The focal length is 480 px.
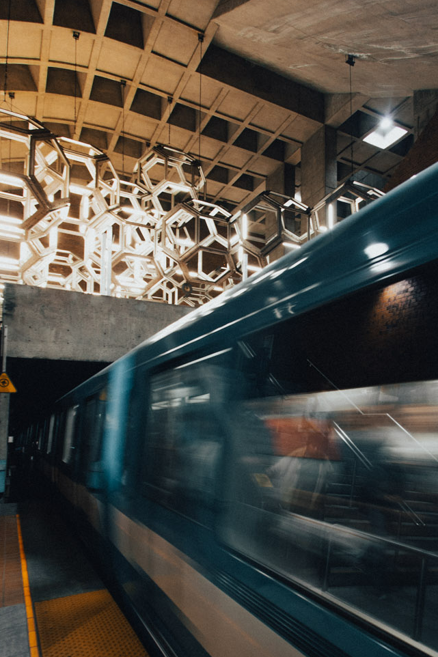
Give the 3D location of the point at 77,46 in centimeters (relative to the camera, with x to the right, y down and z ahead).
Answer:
(-295, -620, 1272)

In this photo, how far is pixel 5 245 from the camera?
1646cm

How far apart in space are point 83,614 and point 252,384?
10.1 ft

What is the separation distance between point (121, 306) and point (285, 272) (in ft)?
28.2

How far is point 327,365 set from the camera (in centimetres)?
189

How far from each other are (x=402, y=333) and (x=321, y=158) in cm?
1249

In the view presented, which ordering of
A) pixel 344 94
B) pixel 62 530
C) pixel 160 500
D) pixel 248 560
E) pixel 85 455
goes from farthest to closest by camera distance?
1. pixel 344 94
2. pixel 62 530
3. pixel 85 455
4. pixel 160 500
5. pixel 248 560

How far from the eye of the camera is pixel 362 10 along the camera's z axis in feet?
21.4

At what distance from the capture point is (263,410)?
6.93ft

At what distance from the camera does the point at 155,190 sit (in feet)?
35.2

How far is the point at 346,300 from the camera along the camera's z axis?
1.61 meters

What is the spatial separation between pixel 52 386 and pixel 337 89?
1105 cm

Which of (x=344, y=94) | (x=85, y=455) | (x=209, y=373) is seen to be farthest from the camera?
(x=344, y=94)

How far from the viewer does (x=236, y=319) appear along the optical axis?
2.29 metres

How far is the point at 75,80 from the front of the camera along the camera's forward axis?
14338 mm

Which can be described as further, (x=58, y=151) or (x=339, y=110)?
(x=339, y=110)

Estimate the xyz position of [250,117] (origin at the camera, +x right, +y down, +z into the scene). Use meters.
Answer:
(1.04, -5.33, 13.48)

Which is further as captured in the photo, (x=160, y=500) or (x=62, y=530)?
(x=62, y=530)

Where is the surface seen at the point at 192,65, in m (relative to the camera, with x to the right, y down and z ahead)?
(-0.37, -5.73, 12.00)

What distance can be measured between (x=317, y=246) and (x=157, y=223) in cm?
915

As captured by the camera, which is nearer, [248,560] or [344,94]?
[248,560]

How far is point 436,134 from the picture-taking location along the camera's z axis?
24.7 ft

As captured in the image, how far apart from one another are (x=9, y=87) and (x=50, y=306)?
7.38 meters
